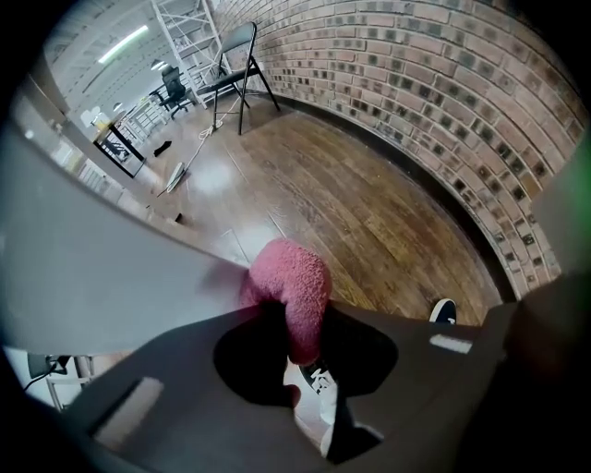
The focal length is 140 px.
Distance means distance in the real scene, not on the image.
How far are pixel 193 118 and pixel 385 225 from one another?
264.0 centimetres

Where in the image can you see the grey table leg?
[102, 263]

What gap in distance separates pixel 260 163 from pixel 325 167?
34.5 cm

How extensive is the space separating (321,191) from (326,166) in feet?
0.516

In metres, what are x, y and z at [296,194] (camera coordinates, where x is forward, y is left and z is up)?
(0.588, 0.005, 0.163)

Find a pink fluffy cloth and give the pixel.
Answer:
(294, 288)

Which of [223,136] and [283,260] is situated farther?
[223,136]

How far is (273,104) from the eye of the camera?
104.8 centimetres

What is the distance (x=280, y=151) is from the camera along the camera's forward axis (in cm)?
72.1

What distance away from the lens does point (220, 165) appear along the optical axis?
2.481ft

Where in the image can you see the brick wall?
[443, 84]

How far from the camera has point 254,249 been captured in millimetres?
514

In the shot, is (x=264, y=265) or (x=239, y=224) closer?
(x=264, y=265)

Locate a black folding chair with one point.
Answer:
(235, 60)

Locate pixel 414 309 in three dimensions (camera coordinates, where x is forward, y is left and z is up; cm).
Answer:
(35.7, -39.0, -25.8)

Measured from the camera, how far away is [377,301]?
1.280ft

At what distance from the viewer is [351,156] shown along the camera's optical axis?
64.5 centimetres

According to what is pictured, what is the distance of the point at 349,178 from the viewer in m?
0.589

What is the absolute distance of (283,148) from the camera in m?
0.730

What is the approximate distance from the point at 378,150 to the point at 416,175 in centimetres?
24.5

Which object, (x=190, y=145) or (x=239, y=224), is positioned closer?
(x=239, y=224)
